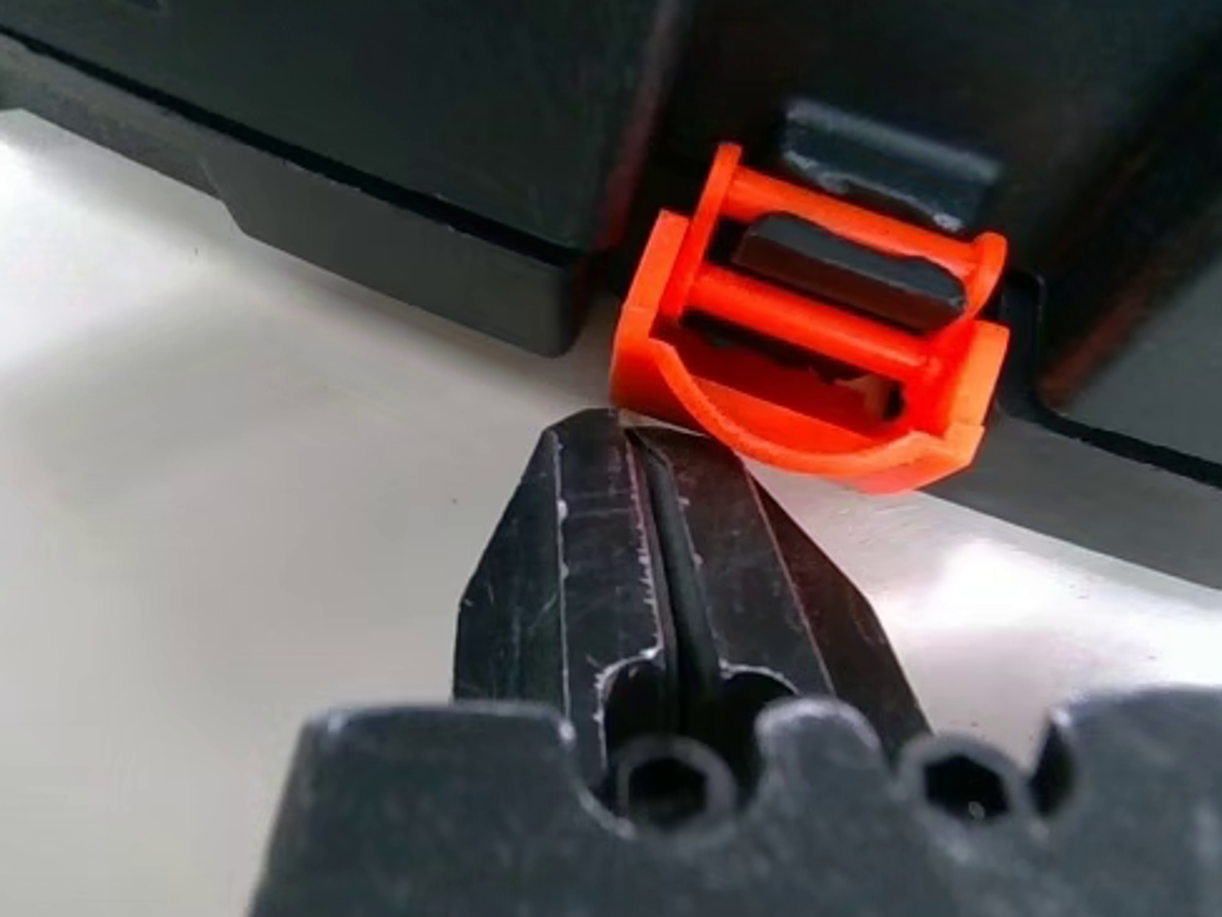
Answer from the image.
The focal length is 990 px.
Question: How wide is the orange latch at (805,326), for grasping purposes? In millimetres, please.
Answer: I'd say 28 millimetres.

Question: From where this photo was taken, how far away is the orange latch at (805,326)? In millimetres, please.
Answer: Approximately 76 millimetres.

